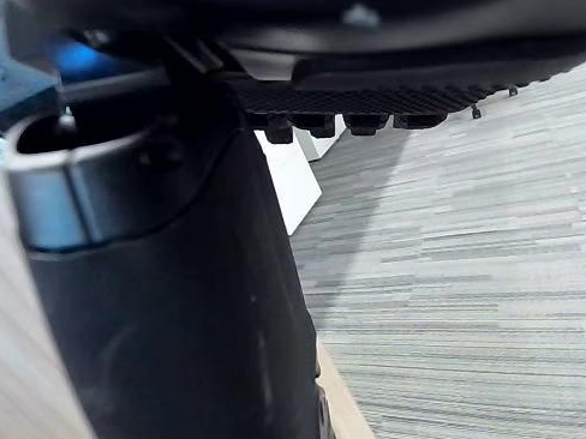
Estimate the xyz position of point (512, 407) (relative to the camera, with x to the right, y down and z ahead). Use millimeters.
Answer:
(447, 383, 727)

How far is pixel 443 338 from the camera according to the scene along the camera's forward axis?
0.940 meters

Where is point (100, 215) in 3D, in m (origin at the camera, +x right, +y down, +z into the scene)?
(-0.023, -0.001, 0.044)

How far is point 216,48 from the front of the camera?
5.3 centimetres

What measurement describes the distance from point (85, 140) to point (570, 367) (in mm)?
972

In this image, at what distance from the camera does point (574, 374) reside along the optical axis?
0.720 metres

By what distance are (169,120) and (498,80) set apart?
0.055m

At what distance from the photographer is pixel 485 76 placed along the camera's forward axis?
0.059 m

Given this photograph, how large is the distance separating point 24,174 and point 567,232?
1.334 metres

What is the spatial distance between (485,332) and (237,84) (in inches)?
40.08

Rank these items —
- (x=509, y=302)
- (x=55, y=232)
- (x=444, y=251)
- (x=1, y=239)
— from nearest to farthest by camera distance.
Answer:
(x=55, y=232) < (x=1, y=239) < (x=509, y=302) < (x=444, y=251)

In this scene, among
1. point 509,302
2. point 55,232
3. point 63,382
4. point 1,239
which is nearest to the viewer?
point 55,232

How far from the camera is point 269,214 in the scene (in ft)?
0.216

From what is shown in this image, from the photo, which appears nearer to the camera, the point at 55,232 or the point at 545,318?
the point at 55,232

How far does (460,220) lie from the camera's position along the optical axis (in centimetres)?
133.8

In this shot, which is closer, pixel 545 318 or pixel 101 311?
pixel 101 311

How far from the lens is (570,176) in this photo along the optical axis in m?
1.273

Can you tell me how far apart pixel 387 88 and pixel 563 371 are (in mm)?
929

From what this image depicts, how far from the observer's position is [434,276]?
1149 mm

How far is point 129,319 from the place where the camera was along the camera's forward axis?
4.9 centimetres

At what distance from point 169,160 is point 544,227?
134.9 cm

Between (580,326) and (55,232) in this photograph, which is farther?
(580,326)

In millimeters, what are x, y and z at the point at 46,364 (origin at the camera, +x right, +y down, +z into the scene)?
(-123, 72, 188)
